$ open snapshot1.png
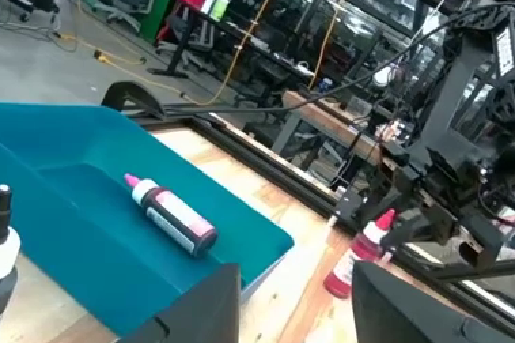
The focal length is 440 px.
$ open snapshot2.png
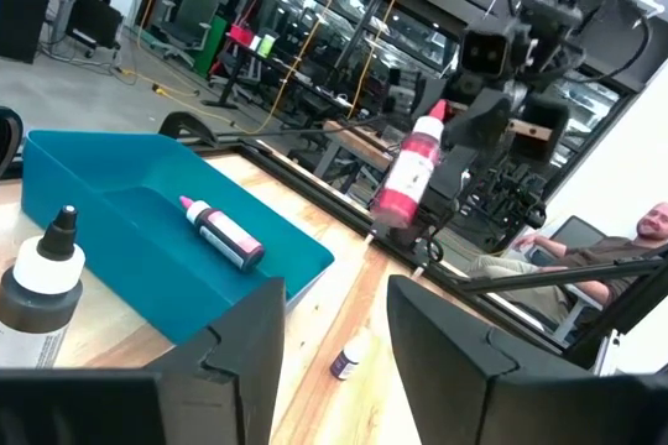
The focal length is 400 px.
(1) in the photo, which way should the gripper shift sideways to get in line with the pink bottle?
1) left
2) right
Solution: 1
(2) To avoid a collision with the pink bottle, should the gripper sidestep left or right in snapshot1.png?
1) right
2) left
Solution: 2
